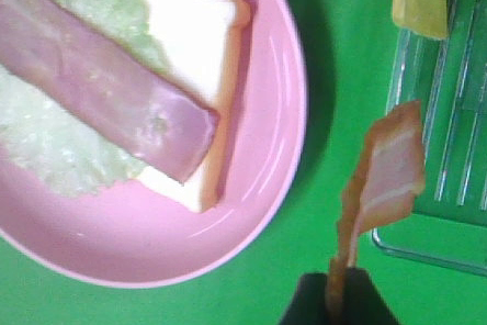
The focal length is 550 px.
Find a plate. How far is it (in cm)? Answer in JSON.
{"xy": [125, 237], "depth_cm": 31.2}
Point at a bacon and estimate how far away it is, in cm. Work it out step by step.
Position in the image: (43, 43)
Edges: (74, 114), (120, 46)
Apparent span = sqrt((120 - 74)^2 + (114 - 46)^2) = 82 px
True span ≈ 4.3 cm
Distance from the camera = focal length * true span / apparent span = 550 * 4.3 / 82 = 28.8 cm
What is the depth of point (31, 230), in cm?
30.8
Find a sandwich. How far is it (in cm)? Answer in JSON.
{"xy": [106, 70], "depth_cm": 27.3}
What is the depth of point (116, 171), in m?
0.286
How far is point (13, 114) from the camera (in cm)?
28.8
